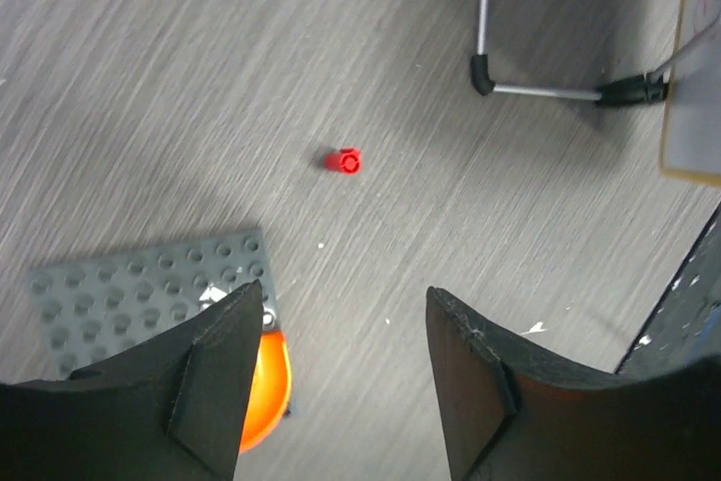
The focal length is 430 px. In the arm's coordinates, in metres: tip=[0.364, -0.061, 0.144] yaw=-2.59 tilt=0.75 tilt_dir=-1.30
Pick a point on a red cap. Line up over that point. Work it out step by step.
Red cap: pixel (342, 160)
Going straight down, the gripper lands at: (295, 240)
Gap right in the image ≈ 0.023 m
Gap up in the image ≈ 0.048 m
Image right, in the arm's axes = (cos(yaw), sin(yaw)) = (cos(-2.59), sin(-2.59)) = (-0.852, -0.524)
Image up, in the arm's axes = (-sin(yaw), cos(yaw)) = (0.524, -0.852)
Move = gap right × image right + gap up × image up = 0.023 × (-0.852, -0.524) + 0.048 × (0.524, -0.852) = (0.006, -0.053) m
Target = tip + move = (0.364, -0.061) + (0.006, -0.053) = (0.370, -0.114) m
Length of the move = √(0.006² + (-0.053)²) = 0.053 m
Lined up before moving (within 0.02 m)? 0.053 ≥ 0.02, so no
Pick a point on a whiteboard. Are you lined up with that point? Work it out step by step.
Whiteboard: pixel (720, 104)
Going straight down, the gripper lands at: (295, 240)
Gap right in the image ≈ 0.207 m
Gap up in the image ≈ 0.077 m
Image right, in the arm's axes = (cos(yaw), sin(yaw)) = (cos(-2.59), sin(-2.59)) = (-0.852, -0.524)
Image up, in the arm's axes = (-sin(yaw), cos(yaw)) = (0.524, -0.852)
Move = gap right × image right + gap up × image up = 0.207 × (-0.852, -0.524) + 0.077 × (0.524, -0.852) = (-0.136, -0.174) m
Target = tip + move = (0.364, -0.061) + (-0.136, -0.174) = (0.228, -0.235) m
Length of the move = √((-0.136)² + (-0.174)²) = 0.221 m
Lined up (within 0.02 m)? 0.221 ≥ 0.02, so no
